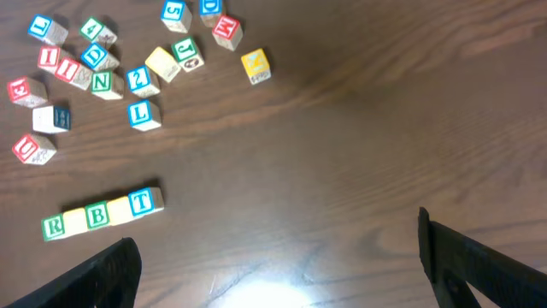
So if I just push forward from here, do I pass within 50 millimeters of the yellow cube @ [255, 60]? Return a boolean.
Answer:
True
Do I correct left or right to get aligned with the yellow block @ [120, 215]?
Answer:
Left
Compute the distance along the gripper's forward axis from the finger tips to the yellow block @ [120, 215]. Report lengths in millimetres.
Answer:
212 millimeters
Distance the end effector must still advance to come level with the yellow cube @ [255, 60], in millimetres?
Answer:
308 millimeters
